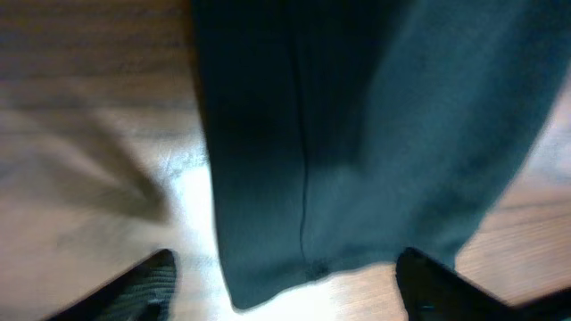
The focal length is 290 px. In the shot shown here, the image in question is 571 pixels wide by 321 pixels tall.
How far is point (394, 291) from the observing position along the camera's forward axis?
178 millimetres

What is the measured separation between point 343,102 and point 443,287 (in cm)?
6.2

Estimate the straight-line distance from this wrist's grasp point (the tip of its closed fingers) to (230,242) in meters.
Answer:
0.030

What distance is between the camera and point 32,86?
0.073 metres

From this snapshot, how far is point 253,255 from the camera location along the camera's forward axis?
0.123 metres

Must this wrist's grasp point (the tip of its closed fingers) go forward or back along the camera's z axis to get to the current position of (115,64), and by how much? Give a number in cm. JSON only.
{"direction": "back", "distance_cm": 2.0}

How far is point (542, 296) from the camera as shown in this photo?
25.4 cm

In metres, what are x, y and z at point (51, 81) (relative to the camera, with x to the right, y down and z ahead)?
(-0.061, -0.020, 0.074)

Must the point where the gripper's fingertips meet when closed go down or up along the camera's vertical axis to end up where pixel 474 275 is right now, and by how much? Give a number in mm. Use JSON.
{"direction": "down", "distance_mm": 45}

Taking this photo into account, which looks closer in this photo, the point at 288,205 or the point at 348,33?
the point at 348,33

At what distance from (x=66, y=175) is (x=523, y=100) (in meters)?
0.172

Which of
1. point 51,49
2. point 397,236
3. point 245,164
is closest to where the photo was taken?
point 51,49

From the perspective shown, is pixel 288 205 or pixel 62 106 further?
pixel 288 205

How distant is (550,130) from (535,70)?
1.68 inches

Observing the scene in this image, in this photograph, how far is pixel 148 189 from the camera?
3.82 inches

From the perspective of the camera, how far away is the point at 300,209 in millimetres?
118

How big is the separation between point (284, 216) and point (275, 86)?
52mm

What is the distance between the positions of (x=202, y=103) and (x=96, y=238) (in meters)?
0.063

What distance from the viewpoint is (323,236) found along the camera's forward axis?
0.130 m

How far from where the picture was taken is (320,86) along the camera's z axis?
0.310ft

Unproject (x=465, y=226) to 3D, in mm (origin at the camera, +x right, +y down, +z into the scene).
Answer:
(91, 34, 147)

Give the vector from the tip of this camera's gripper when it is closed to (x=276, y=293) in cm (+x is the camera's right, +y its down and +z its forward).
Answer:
(-0.5, 3.1, 4.6)

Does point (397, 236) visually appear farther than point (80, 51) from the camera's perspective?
Yes

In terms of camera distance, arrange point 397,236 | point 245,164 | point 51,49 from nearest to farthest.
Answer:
point 51,49, point 245,164, point 397,236

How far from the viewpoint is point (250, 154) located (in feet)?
0.327

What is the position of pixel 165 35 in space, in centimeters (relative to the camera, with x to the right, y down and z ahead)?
(-3.2, -3.3, 7.5)
